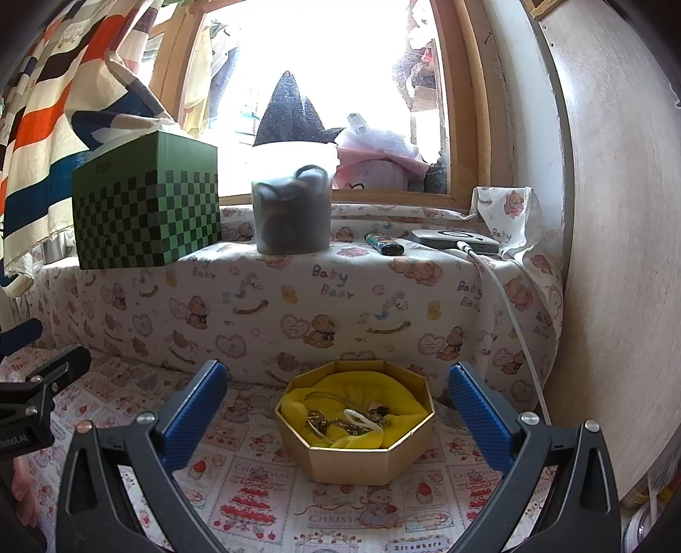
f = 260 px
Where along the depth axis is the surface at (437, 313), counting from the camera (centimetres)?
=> Roughly 22.4 centimetres
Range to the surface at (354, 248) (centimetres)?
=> Roughly 24.9 centimetres
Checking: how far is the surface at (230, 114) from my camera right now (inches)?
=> Roughly 23.1 inches
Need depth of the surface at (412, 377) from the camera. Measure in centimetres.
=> Roughly 21.5 centimetres
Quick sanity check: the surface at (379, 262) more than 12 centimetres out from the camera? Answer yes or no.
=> Yes
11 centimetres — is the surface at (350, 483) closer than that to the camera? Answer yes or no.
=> No
